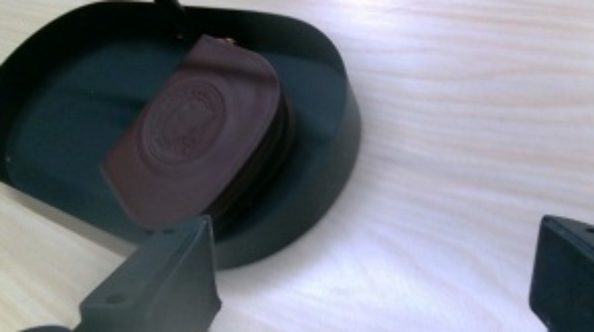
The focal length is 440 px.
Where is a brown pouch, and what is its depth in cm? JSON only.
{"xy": [199, 152], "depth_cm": 22.0}
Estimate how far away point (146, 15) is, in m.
0.319
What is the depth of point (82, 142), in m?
0.306
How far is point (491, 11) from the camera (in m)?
0.250
